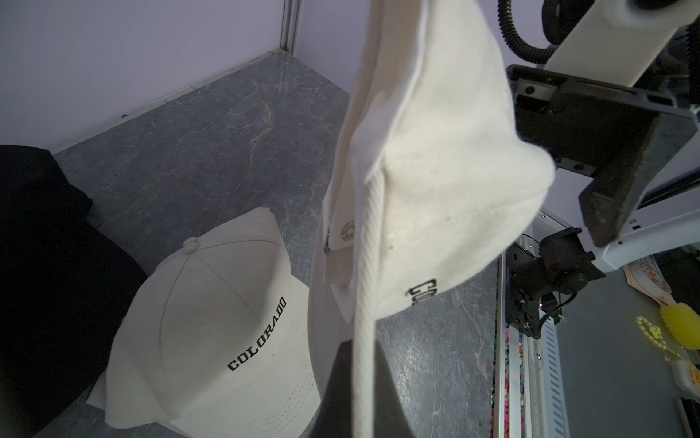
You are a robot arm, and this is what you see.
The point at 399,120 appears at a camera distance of 5.8 centimeters.
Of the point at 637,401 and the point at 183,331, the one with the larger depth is the point at 637,401.
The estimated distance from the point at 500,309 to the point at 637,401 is 30.8 centimeters.
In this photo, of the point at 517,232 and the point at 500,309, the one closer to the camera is the point at 517,232.
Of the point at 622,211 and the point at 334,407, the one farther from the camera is the point at 622,211.
